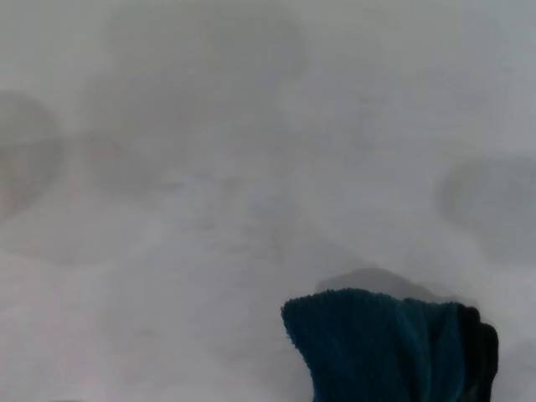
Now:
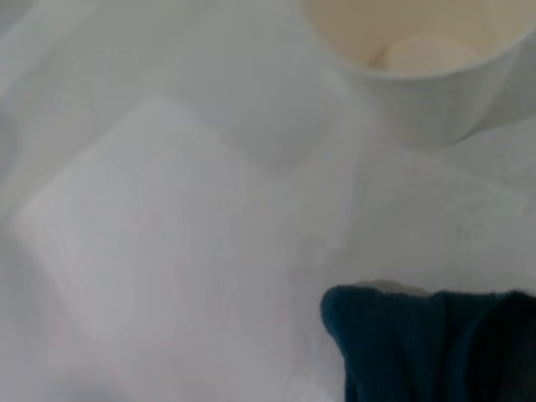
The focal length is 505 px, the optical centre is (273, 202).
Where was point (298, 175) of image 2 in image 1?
out of view
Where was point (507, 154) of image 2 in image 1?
[23, 235]
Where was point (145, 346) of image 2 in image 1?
out of view
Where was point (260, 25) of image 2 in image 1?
out of view
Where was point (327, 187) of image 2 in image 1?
out of view
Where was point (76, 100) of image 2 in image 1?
out of view
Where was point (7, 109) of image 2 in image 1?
out of view
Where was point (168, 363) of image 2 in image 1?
out of view
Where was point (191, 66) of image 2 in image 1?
out of view
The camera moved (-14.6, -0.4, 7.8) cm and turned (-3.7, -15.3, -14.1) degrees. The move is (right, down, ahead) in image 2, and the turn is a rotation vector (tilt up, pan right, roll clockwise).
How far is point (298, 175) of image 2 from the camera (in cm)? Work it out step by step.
In image 1: out of view, so can't triangulate
Estimated depth: about 22.9 cm
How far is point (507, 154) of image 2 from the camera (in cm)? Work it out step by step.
In image 1: (23, 235)
Lens distortion: small
Corrected for the turn = (23, 235) rotated by (3.7, 15.3, 14.1) degrees = (177, 160)
Shift in x = 177 - 507 = -330 px
Pixels from centre = 177 - 273 = -96 px
Depth = (focal length * move right - pixels from centre * move ahead) / shift = (505 * (-14.6) - (-96) * 7.8) / (-330) = (-7373 - (-748.8)) / (-330) = -6624.2 / (-330) = 20.1 cm
